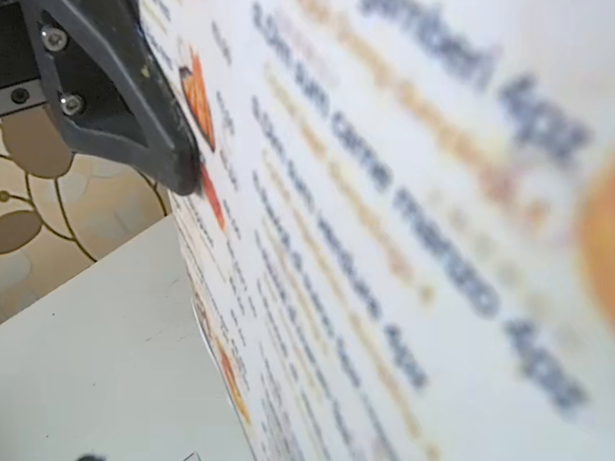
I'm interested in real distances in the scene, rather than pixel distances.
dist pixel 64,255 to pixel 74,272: 3.5 cm
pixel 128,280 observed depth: 73.5 cm
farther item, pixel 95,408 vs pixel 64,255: pixel 64,255
